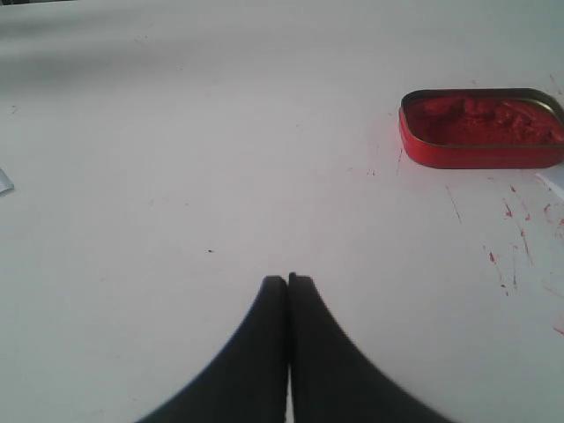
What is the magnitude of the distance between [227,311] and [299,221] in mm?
95

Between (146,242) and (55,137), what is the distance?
7.53 inches

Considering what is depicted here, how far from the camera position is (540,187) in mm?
363

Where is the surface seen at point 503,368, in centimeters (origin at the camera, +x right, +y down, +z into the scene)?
(12.7, 10.0, 24.9)

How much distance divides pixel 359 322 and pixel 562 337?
121mm

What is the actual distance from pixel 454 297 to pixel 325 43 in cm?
38.7

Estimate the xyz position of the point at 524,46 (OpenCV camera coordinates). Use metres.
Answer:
(0.305, -0.182, 0.547)

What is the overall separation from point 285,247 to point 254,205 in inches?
2.08

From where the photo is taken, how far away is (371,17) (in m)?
0.62

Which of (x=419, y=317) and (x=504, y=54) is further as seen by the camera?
(x=504, y=54)

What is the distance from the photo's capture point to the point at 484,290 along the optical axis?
28.9 centimetres

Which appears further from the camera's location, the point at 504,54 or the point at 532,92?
the point at 504,54

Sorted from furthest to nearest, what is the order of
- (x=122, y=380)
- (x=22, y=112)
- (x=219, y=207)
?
(x=22, y=112) → (x=219, y=207) → (x=122, y=380)

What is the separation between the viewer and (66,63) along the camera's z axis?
0.55 m

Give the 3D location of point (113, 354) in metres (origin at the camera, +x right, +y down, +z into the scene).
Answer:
(-0.099, 0.096, 0.259)

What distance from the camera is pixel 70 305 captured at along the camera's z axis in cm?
28.8

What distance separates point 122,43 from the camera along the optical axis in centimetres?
58.3

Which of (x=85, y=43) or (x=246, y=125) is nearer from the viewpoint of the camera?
(x=246, y=125)

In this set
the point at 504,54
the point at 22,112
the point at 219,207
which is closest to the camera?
the point at 219,207

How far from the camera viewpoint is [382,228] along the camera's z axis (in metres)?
0.33

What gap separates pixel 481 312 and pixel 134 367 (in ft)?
0.70

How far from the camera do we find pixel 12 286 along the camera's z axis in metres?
0.30

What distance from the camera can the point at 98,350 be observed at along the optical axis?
0.26 metres
